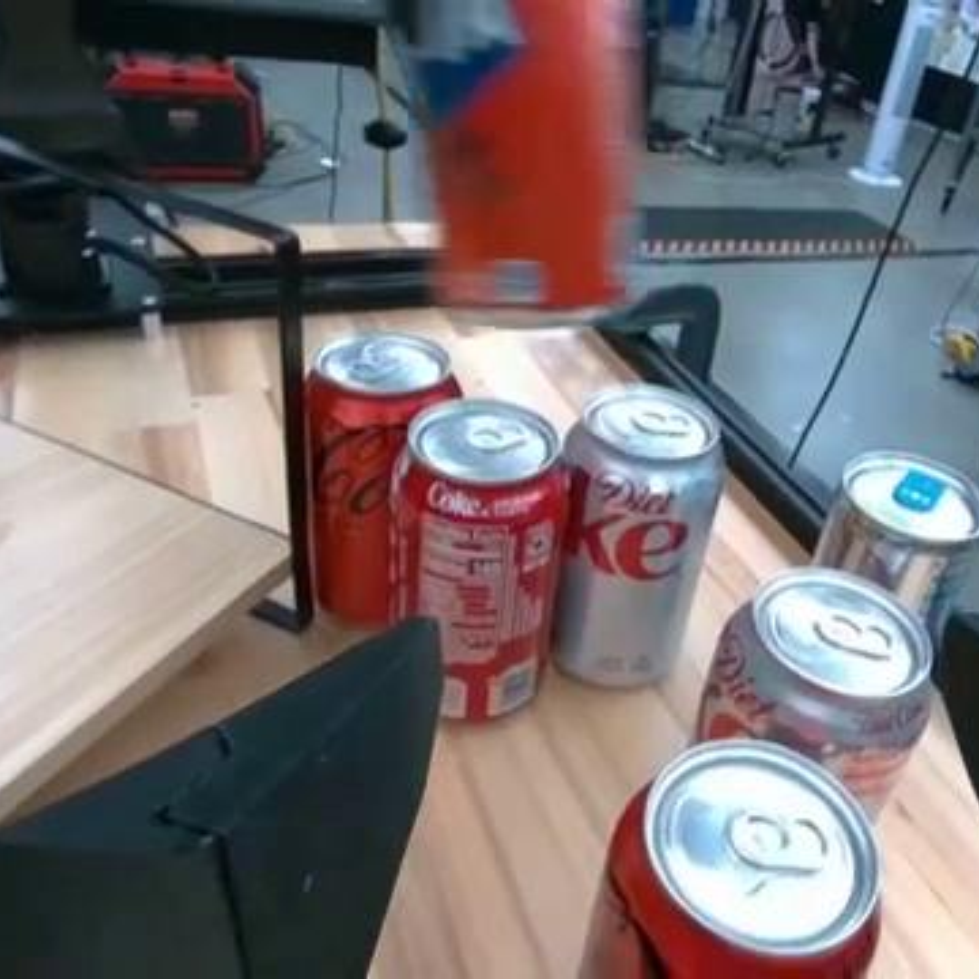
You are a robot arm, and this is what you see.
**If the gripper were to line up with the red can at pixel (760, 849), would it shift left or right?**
Right.

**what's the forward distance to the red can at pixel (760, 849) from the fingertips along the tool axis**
2.4 in.

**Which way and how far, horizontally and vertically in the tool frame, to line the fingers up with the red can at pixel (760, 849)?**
Right by 0.8 in; down by 3.5 in.

